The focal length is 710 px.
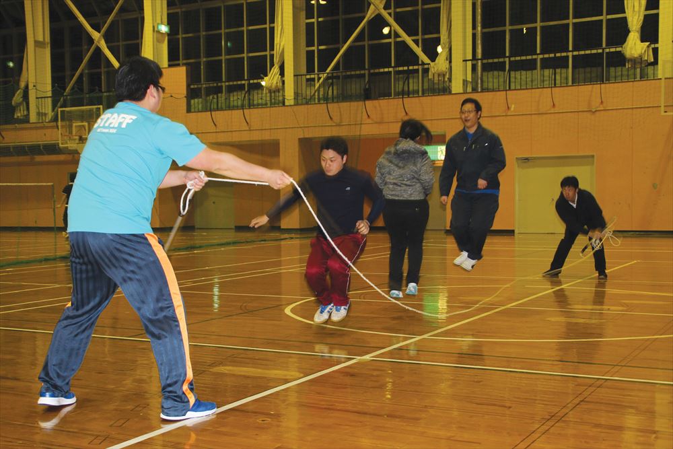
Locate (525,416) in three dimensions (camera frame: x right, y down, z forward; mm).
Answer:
(895, 909, 3381)

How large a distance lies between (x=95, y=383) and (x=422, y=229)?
4057 mm

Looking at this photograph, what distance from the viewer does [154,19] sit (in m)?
24.2

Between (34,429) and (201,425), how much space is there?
2.56 ft

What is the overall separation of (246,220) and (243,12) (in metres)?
8.04

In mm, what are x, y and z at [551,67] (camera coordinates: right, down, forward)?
(6627, -4832, 21984)

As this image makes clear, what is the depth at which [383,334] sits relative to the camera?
570 cm

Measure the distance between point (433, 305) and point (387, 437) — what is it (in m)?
4.35

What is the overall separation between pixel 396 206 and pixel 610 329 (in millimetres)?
2457

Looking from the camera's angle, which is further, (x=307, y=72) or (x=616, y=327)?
(x=307, y=72)

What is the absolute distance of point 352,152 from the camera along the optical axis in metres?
18.5

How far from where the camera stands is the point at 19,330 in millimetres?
6113

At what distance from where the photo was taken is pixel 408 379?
13.7 ft

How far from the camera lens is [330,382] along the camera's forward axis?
4.12 metres

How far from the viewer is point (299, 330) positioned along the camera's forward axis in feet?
19.6

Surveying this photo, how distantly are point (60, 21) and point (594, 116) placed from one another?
22.3 meters

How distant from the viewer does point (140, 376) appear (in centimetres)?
435

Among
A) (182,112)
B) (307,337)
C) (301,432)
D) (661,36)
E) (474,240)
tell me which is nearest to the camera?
(301,432)

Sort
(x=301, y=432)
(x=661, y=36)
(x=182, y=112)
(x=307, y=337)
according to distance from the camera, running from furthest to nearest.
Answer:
(x=182, y=112) → (x=661, y=36) → (x=307, y=337) → (x=301, y=432)

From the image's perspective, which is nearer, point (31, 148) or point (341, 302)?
point (341, 302)

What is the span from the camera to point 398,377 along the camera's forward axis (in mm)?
4219

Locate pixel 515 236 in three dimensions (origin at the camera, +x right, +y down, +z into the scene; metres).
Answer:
(5.26, 0.36, 20.98)

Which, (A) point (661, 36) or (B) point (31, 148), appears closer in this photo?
(A) point (661, 36)
